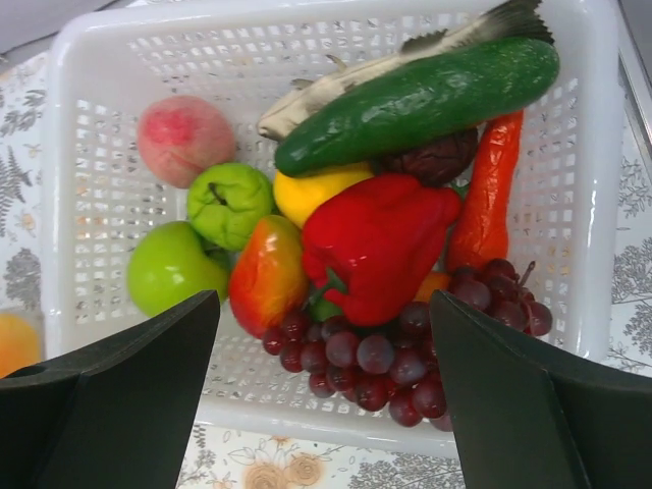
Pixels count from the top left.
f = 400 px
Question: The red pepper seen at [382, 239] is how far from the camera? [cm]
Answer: roughly 21.9 centimeters

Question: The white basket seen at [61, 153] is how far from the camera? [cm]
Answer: roughly 27.6 centimeters

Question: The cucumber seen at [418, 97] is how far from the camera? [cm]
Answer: roughly 21.7 centimeters

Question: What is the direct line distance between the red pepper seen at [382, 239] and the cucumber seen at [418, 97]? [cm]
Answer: roughly 8.0 centimeters

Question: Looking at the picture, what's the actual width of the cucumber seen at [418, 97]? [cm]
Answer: roughly 4.4 centimeters

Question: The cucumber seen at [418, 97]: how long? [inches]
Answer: roughly 6.6 inches

